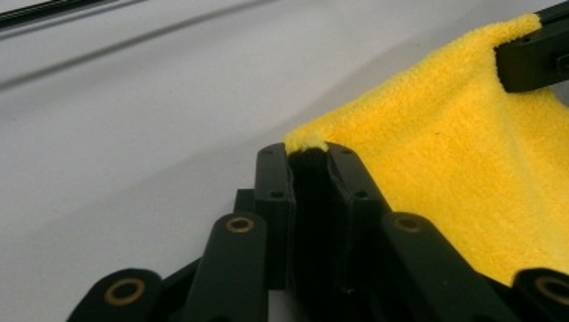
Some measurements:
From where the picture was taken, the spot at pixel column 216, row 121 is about 5 in away.
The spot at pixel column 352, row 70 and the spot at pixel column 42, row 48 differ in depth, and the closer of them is the spot at pixel column 42, row 48.
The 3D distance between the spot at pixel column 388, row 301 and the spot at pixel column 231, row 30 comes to 5 in.
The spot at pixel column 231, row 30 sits 6 in from the camera.
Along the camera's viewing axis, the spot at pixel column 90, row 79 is 4 in out.
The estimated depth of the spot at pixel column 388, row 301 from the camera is 3 in.
